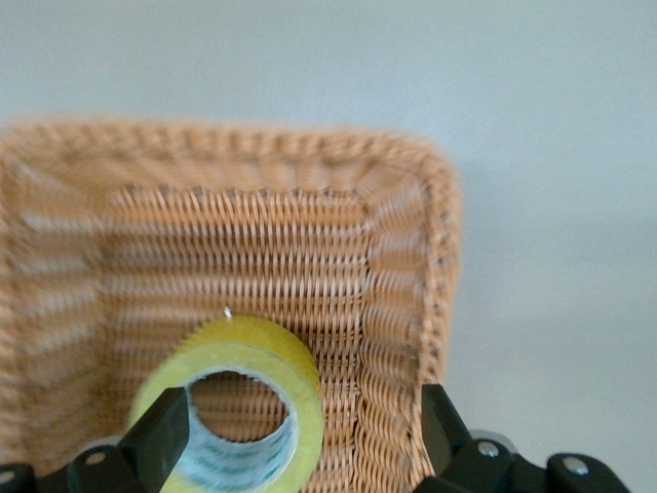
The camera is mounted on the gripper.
### If I'm looking through this camera, how far away is the basket @ <436, 216>?
I'd say 20.0 centimeters.

### Tell me the distance between the point at <356, 111> and the basket @ <436, 216>.
Roughly 9.2 centimeters in a straight line.

### what is distance of the tape @ <268, 354> to the camera
21.9 centimeters from the camera.

### Along the viewing direction, how far away is the point at <583, 45>?
I'd estimate 25.2 centimeters.

